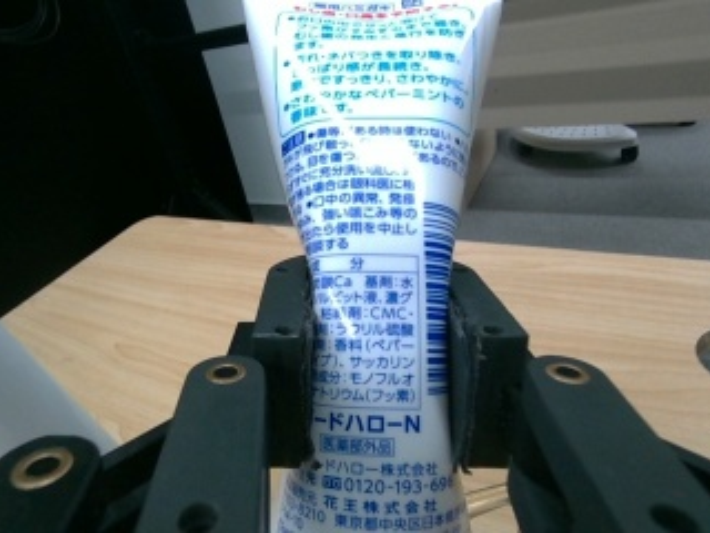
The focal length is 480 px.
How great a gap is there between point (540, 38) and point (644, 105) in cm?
27.2

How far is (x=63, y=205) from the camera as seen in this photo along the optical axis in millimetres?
1093

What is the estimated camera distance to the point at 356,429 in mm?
81

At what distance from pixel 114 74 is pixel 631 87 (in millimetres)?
1231

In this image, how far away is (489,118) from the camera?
1.258 metres

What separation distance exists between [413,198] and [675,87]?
1.230 m

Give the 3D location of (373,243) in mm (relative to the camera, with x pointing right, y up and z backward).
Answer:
(3, 4, -86)

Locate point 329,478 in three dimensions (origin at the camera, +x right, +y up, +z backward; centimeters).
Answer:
(-0.4, -3.6, -8.1)

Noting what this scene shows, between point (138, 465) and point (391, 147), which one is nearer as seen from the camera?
point (138, 465)

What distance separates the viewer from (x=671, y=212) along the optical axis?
4.271 ft

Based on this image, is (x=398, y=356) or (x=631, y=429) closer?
(x=631, y=429)

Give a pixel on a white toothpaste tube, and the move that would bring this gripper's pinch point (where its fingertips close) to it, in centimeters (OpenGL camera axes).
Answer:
(371,200), offset (0.1, 1.8, 2.6)

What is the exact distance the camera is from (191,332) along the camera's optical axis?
355mm

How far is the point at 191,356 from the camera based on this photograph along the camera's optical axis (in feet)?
1.091

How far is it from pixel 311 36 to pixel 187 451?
7.4cm

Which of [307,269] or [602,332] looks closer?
[307,269]

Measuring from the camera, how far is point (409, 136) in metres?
0.087

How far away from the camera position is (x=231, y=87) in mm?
1373
